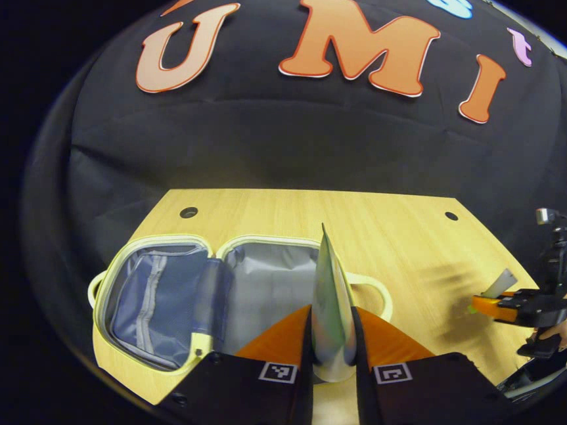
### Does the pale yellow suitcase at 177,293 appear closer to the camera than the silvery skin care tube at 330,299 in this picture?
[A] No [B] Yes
[A] No

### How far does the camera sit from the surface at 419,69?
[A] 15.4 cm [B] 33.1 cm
[B] 33.1 cm

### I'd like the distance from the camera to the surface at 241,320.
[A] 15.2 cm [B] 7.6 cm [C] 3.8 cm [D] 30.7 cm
[D] 30.7 cm

